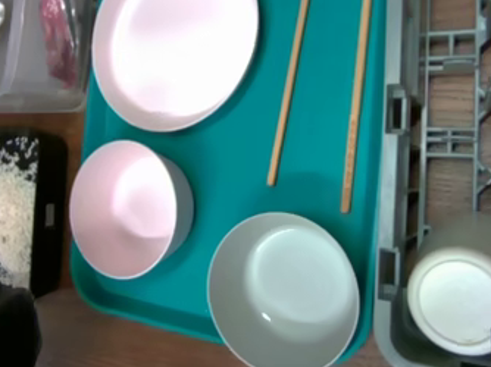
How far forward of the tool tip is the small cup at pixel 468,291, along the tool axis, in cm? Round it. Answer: 12 cm
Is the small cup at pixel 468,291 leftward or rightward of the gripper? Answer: right
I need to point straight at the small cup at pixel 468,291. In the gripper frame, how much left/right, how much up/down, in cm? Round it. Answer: right: 10 cm; down: 10 cm
